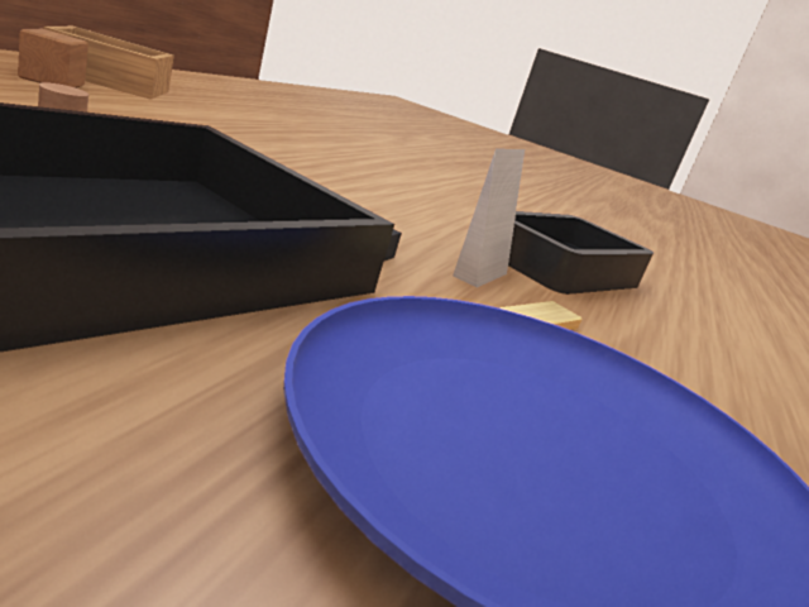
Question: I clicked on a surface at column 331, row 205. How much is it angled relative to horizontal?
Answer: 89°.

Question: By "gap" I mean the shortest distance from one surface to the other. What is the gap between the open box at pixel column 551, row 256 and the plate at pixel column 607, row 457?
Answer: 3.9 inches.

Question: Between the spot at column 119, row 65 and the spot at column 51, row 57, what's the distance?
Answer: 2.5 inches.

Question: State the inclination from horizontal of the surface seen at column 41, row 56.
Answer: 90°.

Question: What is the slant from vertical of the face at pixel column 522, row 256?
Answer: 0°.

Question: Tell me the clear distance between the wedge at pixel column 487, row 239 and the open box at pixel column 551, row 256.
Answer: 0.5 inches.

